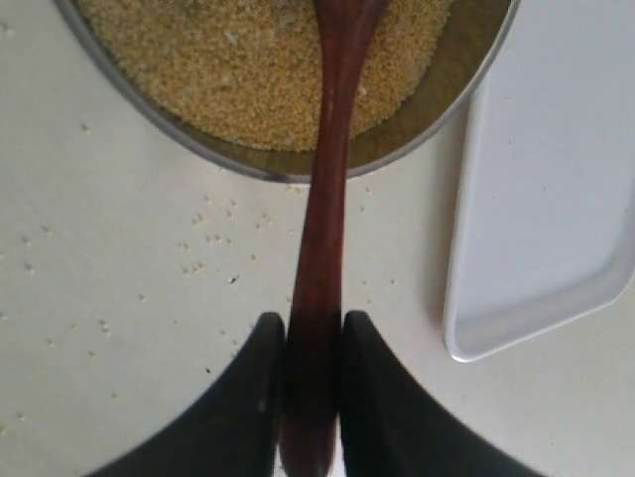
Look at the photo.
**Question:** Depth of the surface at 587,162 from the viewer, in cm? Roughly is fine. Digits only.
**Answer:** 31

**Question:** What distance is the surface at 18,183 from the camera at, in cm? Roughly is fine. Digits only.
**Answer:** 16

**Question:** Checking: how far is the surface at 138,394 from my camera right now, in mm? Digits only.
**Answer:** 206

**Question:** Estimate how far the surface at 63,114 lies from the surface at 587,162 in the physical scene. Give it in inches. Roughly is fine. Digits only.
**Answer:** 12

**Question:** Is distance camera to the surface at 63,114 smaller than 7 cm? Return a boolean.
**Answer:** False

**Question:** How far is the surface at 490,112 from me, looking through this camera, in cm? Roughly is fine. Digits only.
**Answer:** 25

